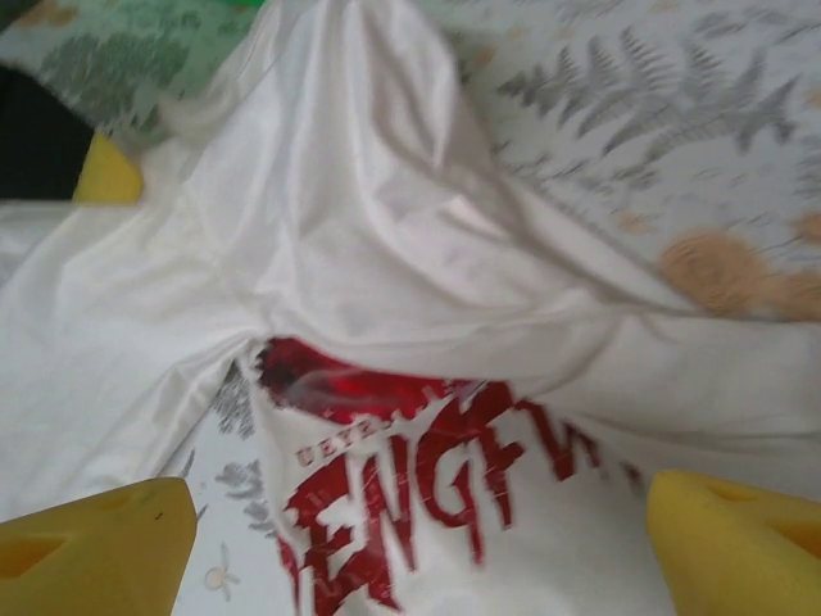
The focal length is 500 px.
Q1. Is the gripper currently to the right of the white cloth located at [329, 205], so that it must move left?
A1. Yes

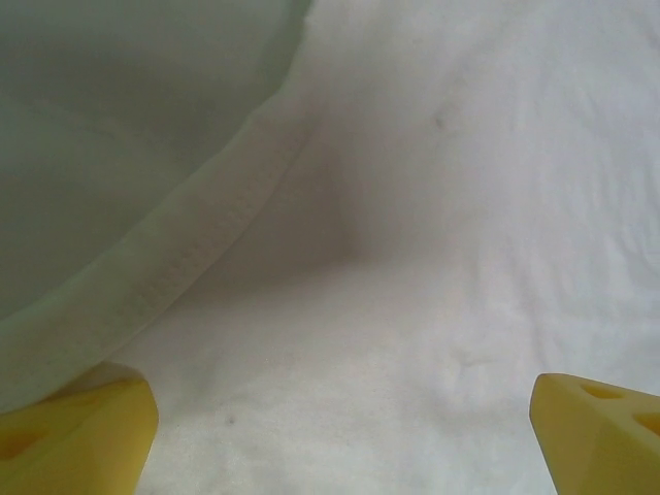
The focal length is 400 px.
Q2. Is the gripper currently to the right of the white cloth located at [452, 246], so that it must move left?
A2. No

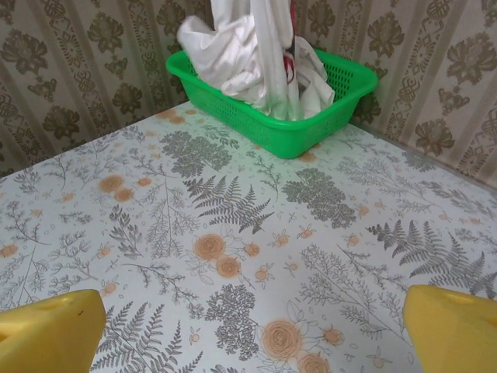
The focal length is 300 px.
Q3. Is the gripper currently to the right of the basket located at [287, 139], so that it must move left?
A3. No

